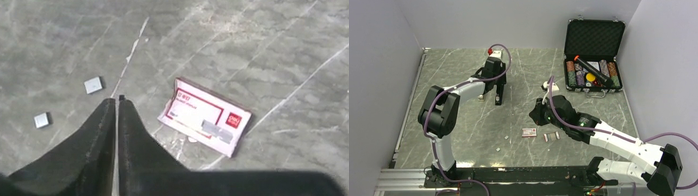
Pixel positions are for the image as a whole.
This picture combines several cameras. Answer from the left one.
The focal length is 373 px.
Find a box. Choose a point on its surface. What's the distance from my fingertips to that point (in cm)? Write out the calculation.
Where the fingertips would meet: pixel (116, 107), depth ≈ 14.9 cm
Box: pixel (205, 117), depth ≈ 30.0 cm
Forward = object depth - fingertip depth = 30.0 - 14.9 = 15.1 cm
Right of the fingertips ≈ 6.6 cm
Down from the fingertips ≈ 2.8 cm
Straight-line distance = √(forward² + right² + down²) = √(15.1² + 6.6² + 2.8²) = 16.7 cm
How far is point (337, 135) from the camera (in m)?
0.272
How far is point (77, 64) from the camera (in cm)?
36.7
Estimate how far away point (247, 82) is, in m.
0.302
